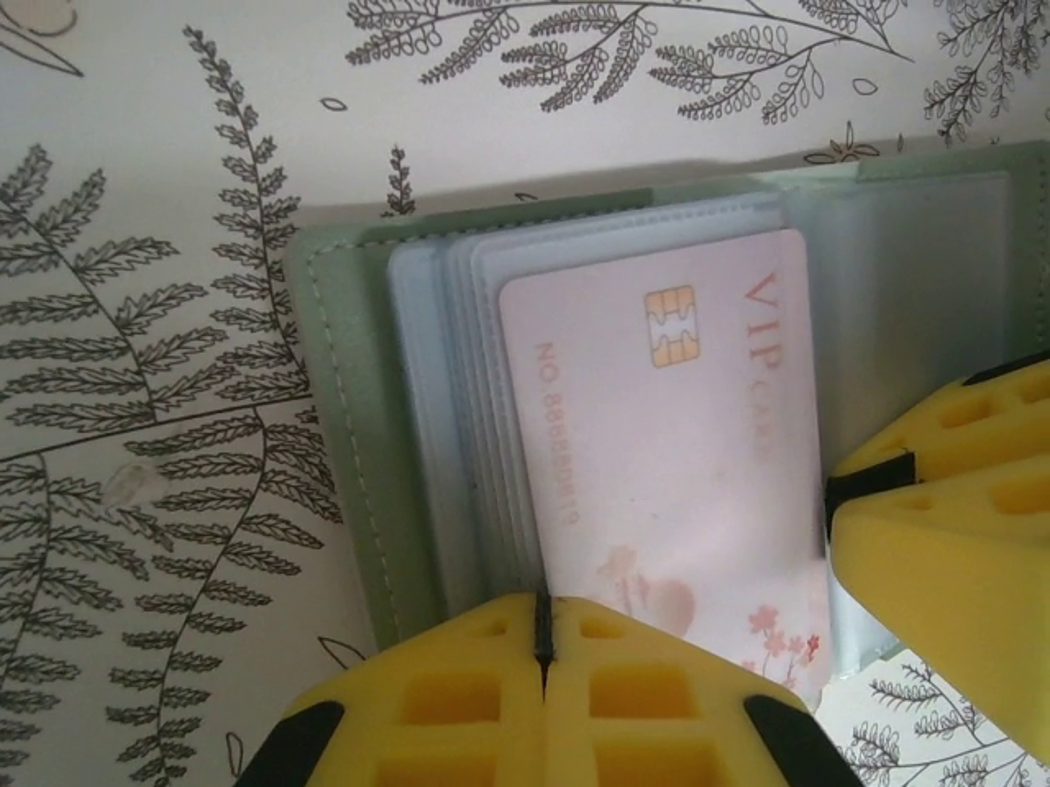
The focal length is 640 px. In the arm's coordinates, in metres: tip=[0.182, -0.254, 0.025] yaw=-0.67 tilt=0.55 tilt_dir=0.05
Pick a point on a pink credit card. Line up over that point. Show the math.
Pink credit card: at (657, 476)
Where the gripper would land: (509, 596)
Gap right in the image ≈ 0.020 m
Gap up in the image ≈ 0.021 m
Image right, in the arm's axes = (cos(yaw), sin(yaw)) = (cos(-0.67), sin(-0.67)) = (0.784, -0.621)
Image up, in the arm's axes = (-sin(yaw), cos(yaw)) = (0.621, 0.784)
Move = gap right · image right + gap up · image up = 0.020 · (0.784, -0.621) + 0.021 · (0.621, 0.784) = (0.029, 0.004) m
Target = tip + move = (0.182, -0.254) + (0.029, 0.004) = (0.211, -0.250) m
Length of the move = √(0.029² + 0.004²) = 0.029 m
Already lined up (within 0.02 m)? 0.029 ≥ 0.02, so no
